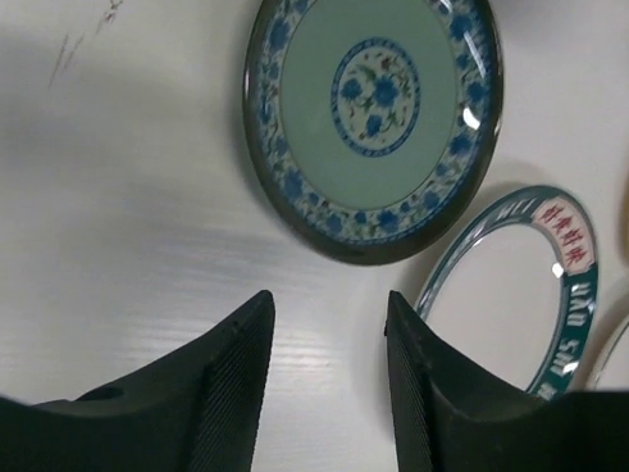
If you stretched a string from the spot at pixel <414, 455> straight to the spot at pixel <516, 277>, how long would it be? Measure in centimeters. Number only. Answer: 27.7
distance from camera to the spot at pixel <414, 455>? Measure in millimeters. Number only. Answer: 77
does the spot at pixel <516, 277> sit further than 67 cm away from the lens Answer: no
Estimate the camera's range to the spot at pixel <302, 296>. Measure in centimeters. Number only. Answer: 23.9
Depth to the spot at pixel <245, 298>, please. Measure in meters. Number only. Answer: 0.222
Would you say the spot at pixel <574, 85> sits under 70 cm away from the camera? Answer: yes
